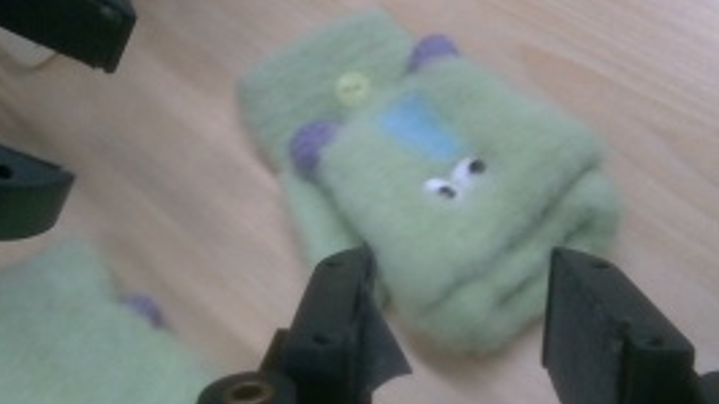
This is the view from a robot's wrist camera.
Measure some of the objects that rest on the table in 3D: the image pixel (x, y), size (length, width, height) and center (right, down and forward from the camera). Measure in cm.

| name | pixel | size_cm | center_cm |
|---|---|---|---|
| green fuzzy sock | [462, 188] | [11.0, 6.8, 2.5] | [1.4, -1.1, 16.9] |

